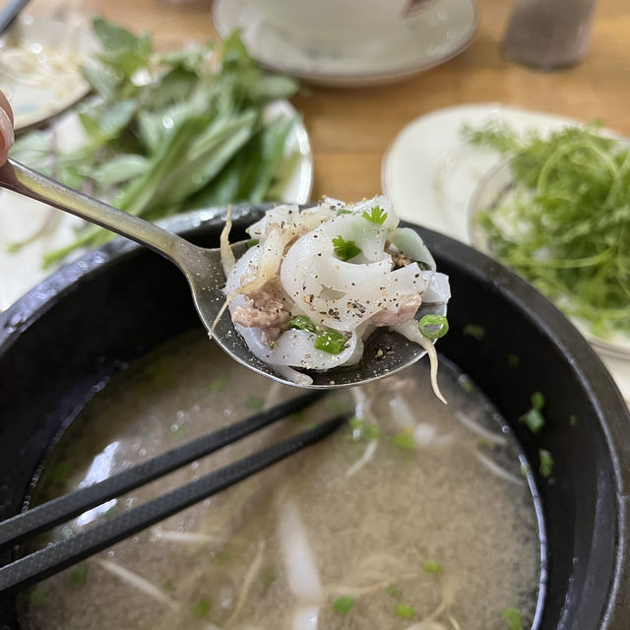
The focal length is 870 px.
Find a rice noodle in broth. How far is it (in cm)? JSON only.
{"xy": [328, 284], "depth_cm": 22.9}
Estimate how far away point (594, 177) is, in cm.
33.5
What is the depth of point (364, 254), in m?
0.232
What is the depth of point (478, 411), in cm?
28.7
